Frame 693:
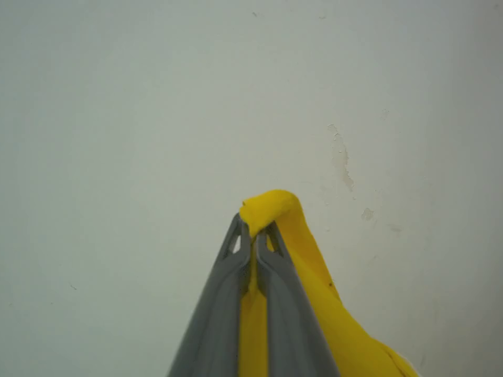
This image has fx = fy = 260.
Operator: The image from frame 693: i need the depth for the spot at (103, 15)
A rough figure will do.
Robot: 307 mm
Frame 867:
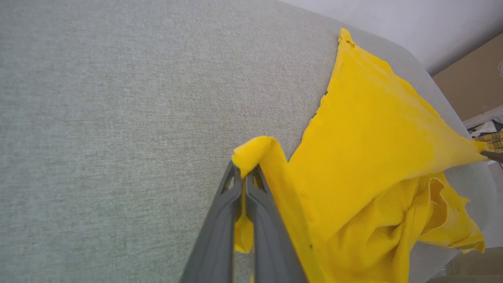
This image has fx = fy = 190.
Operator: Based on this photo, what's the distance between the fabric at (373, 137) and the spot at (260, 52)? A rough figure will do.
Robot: 158 mm
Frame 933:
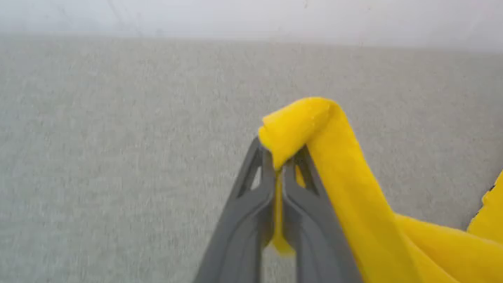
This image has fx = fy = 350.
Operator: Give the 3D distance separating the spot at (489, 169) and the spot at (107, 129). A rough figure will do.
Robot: 298 mm
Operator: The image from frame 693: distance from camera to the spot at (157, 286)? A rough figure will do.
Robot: 318 mm
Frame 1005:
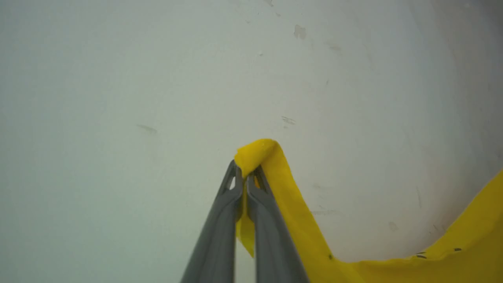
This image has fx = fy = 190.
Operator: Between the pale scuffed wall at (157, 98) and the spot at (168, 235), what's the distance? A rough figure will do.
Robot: 149 mm
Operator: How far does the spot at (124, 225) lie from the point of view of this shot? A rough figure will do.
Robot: 195 mm
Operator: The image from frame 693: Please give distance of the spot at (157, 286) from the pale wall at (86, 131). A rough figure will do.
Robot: 204 mm
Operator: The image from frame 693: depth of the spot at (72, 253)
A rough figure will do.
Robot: 307 mm
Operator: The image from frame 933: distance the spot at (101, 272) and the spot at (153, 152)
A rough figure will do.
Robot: 79 mm
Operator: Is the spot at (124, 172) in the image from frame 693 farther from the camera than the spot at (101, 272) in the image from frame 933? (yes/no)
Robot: yes
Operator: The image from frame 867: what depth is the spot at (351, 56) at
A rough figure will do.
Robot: 291 mm
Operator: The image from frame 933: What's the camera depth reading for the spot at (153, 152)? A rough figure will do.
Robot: 244 mm
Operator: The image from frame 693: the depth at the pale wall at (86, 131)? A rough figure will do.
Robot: 309 mm
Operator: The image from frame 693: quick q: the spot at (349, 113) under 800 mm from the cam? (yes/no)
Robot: yes
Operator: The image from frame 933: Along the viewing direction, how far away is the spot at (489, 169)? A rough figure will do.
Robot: 271 mm
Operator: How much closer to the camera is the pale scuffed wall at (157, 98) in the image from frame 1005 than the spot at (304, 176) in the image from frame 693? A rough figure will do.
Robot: 121 mm
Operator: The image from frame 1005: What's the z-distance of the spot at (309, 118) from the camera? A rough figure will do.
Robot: 214 mm
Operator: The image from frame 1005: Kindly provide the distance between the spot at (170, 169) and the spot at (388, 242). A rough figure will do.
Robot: 235 mm
